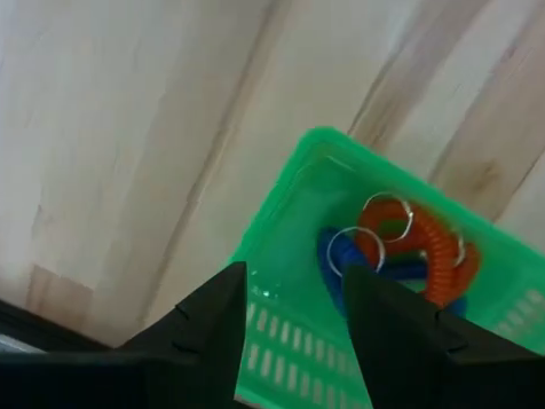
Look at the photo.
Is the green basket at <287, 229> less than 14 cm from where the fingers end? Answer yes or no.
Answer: Yes.
